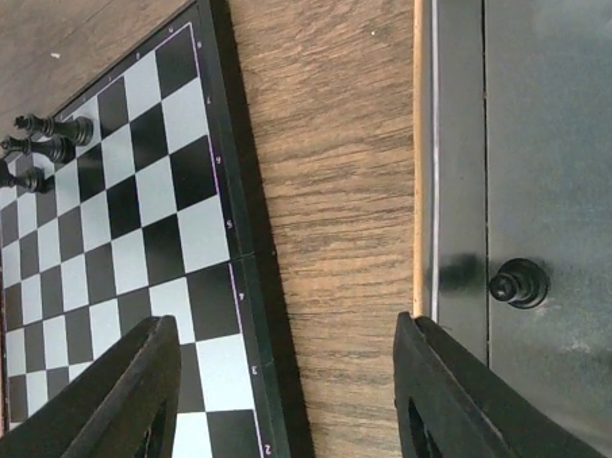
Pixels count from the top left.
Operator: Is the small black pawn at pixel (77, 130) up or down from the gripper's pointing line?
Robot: Down.
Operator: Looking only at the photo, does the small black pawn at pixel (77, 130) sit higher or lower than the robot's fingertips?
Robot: Higher.
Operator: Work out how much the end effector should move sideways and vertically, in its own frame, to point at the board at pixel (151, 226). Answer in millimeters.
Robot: 72 millimeters to the left, 83 millimeters down.
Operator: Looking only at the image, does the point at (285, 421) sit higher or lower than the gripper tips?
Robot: Lower.
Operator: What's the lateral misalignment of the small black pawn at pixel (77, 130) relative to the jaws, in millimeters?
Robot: 131 millimeters to the left.
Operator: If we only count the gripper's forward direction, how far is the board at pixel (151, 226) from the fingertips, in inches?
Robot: 6.7 inches.
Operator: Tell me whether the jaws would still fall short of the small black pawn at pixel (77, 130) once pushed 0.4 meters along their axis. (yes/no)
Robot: No.
